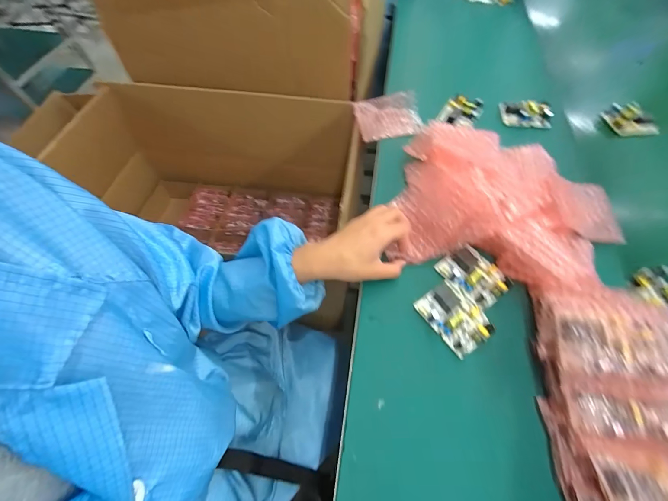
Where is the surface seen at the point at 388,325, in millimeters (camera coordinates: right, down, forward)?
(71, 97, 383)

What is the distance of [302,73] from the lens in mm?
644

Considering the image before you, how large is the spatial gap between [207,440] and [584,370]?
0.374 meters

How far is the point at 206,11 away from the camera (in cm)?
54.1

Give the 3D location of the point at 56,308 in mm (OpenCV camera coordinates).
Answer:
(-175, 36, 186)

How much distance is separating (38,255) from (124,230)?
0.087 meters

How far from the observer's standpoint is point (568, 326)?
0.306 m

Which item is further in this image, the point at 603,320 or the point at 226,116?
the point at 226,116

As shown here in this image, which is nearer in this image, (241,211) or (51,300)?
(51,300)

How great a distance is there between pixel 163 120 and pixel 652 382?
1.001 m

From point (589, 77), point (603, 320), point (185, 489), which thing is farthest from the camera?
point (589, 77)

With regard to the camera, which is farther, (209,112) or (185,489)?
(209,112)

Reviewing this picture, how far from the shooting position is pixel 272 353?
55.1 cm

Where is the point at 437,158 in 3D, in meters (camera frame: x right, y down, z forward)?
(0.152, -0.135, 0.433)

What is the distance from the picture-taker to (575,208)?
425mm

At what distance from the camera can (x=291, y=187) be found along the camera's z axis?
2.871ft

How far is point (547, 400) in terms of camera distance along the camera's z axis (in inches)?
12.70

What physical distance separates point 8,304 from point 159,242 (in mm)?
203

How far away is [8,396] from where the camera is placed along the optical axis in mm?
161

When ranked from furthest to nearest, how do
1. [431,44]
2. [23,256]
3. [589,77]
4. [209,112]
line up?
1. [589,77]
2. [431,44]
3. [209,112]
4. [23,256]

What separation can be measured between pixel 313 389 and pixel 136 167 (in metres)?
0.841

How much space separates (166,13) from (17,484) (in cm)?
71.2

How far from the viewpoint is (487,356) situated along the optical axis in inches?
13.91
